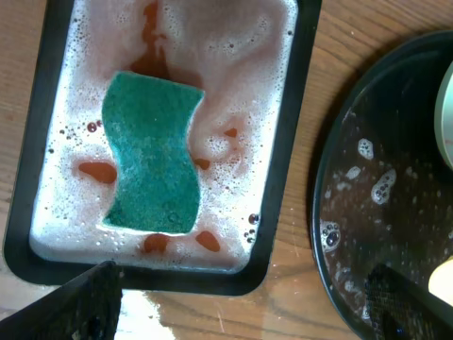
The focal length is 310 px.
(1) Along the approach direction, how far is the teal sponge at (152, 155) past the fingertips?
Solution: 14.0 centimetres
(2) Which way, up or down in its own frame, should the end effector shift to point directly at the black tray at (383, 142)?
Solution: Down
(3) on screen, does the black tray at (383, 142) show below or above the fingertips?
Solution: Above
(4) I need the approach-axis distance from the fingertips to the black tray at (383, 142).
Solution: 22.4 centimetres
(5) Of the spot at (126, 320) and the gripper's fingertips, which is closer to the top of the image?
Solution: The gripper's fingertips
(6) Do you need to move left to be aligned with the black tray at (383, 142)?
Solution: No
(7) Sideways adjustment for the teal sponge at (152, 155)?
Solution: Left: 6.8 centimetres
